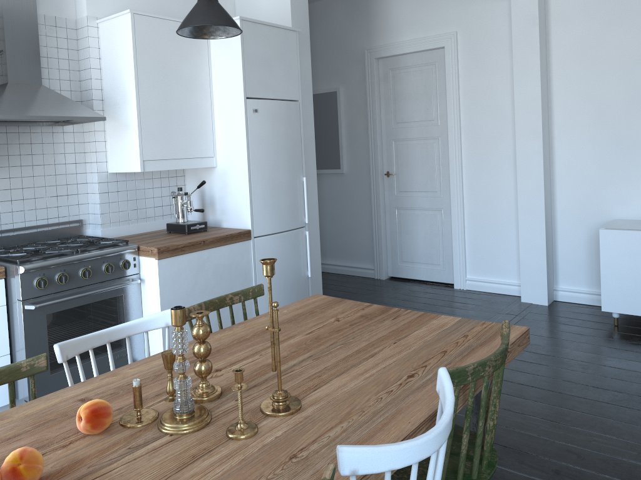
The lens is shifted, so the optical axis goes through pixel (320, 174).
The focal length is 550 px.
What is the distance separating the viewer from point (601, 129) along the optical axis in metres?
4.51

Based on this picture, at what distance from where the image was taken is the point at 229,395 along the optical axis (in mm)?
1605

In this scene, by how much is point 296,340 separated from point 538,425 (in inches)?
58.7

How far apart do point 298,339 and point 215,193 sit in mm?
2223

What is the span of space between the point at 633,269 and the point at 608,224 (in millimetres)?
3058

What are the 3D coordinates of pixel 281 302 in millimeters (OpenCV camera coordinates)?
(-291, 956, 4099)

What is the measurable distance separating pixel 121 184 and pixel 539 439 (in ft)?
9.81

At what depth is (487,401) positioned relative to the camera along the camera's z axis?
177cm

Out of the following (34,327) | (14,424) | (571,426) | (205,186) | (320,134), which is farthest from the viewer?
(320,134)

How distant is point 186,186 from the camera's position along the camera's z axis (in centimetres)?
432

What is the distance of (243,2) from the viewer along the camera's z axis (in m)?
4.69

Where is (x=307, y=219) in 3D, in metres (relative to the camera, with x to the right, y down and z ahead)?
(-0.11, 0.36, 4.32)

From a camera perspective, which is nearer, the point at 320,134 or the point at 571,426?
the point at 571,426

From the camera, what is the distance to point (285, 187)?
4.15 meters

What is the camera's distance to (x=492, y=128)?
16.6ft

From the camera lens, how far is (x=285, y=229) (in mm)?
4147

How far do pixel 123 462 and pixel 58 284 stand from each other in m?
1.98

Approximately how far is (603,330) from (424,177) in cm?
218

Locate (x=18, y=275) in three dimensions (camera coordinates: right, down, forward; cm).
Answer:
(-156, 53, 286)

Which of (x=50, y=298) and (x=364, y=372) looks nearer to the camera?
(x=364, y=372)

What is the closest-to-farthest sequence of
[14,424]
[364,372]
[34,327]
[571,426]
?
1. [14,424]
2. [364,372]
3. [571,426]
4. [34,327]

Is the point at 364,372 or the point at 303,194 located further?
the point at 303,194

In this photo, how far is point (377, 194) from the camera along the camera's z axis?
19.2 feet
